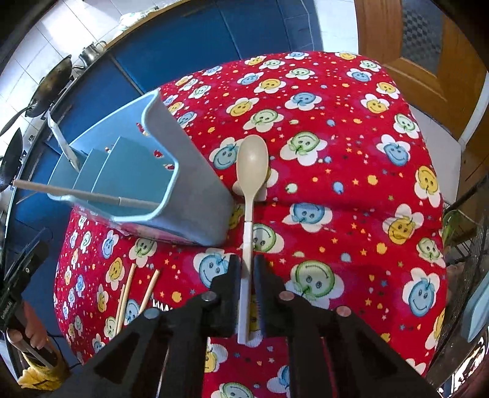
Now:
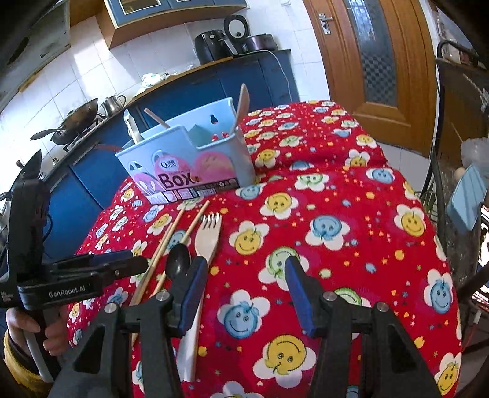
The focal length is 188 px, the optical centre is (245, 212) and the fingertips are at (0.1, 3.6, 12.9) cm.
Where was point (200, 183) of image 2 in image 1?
[147, 236]
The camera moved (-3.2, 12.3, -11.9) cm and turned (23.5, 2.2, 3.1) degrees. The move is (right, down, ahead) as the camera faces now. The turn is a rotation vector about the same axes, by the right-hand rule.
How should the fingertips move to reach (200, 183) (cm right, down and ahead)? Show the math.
In image 1: (147, 236)
Lens distortion: large, but it mostly cancels out here
Corrected for the turn = (147, 236) rotated by (-23.5, -2.2, -3.1) degrees = (124, 333)
Shift in y = 333 - 183 = 150 px
Pixels from centre = 333 - 212 = 121 px
Depth = (focal length · move down - pixels from centre · move ahead) / shift = (188 · 12.3 - 121 · (-11.9)) / 150 = (2312.4 - (-1439.9)) / 150 = 3752.3 / 150 = 25.0 cm
Right of the camera = (x - centre x) · depth / focal length = (200 - 245) · 25.0 / 188 = -6.0 cm
Down from the camera = (y - centre y) · depth / focal length = (183 - 212) · 25.0 / 188 = -3.9 cm
From the fingertips = (right, down, depth) - fingertips = (-6.0, -3.9, 25.0) - (0.1, 3.6, 12.9) = (-6.1, -7.5, 12.1) cm
Is that point where the fingertips would close? no
